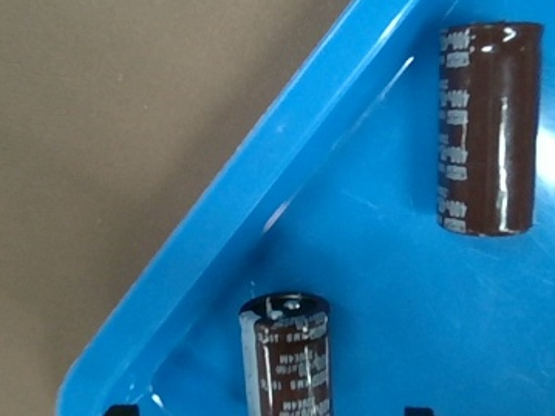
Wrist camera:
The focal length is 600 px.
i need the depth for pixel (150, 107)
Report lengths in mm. ~203 mm
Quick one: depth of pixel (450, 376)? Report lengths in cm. ~21.6 cm
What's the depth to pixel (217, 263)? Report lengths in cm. ~18.5 cm
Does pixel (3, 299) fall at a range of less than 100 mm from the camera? Nope
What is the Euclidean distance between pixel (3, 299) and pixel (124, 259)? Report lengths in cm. ~4.8 cm
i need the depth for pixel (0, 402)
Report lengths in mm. ~230 mm
